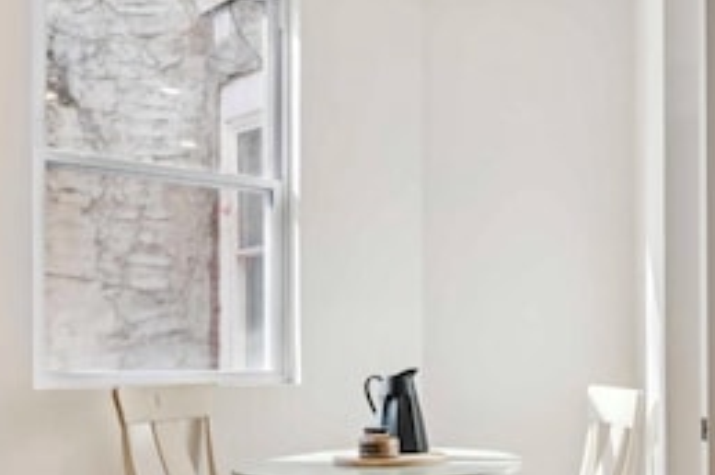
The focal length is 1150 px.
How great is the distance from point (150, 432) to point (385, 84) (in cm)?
168

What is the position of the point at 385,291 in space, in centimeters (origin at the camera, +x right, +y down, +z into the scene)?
(12, 22, 469)

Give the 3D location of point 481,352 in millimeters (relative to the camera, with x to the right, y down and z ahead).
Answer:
(510, 470, 4732)

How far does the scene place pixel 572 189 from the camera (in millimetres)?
4738

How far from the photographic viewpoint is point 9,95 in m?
3.89

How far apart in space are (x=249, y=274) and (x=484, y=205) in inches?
40.1

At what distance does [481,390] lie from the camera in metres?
4.72

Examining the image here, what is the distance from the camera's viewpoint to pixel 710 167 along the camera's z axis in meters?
2.68

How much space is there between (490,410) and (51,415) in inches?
68.0

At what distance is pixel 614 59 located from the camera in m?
4.75

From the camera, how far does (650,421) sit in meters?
3.51

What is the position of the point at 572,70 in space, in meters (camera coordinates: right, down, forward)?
(0.89, -0.69, 4.78)

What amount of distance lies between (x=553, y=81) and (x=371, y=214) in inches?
37.0

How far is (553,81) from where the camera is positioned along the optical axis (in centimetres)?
480

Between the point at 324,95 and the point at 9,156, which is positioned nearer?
the point at 9,156

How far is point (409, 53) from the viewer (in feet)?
15.9

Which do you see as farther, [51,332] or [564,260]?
[564,260]

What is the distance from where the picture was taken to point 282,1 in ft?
15.1

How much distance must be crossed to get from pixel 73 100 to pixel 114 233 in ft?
1.47

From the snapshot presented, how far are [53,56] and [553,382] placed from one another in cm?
219

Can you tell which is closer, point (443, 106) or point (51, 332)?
point (51, 332)
